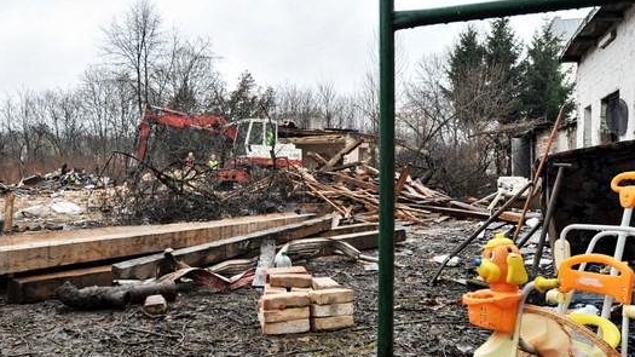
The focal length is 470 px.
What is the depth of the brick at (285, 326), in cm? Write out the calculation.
Edge pixels: (261, 329), (310, 325)
True span ≈ 37.5 cm
Span in pixels = √((310 - 261)² + (329 - 325)²) = 49 px
Distance from the camera = focal length · true span / span in pixels = 470 · 37.5 / 49 = 359.7 cm
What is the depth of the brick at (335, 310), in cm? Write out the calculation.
Edge pixels: (310, 311), (354, 308)
True span ≈ 34.2 cm
Span in pixels = √((354 - 310)² + (311 - 308)²) = 44 px
Distance from the camera = focal length · true span / span in pixels = 470 · 34.2 / 44 = 365.3 cm
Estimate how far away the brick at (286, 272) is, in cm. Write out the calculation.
Edge pixels: (265, 273), (306, 269)
True span ≈ 37.0 cm
Span in pixels = √((306 - 265)² + (273 - 269)²) = 41 px
Distance from the camera = focal length · true span / span in pixels = 470 · 37.0 / 41 = 424.1 cm
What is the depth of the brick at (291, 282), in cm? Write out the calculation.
Edge pixels: (266, 281), (311, 281)
True span ≈ 37.4 cm
Span in pixels = 311 - 266 = 45 px
Distance from the camera = focal length · true span / span in pixels = 470 · 37.4 / 45 = 390.6 cm
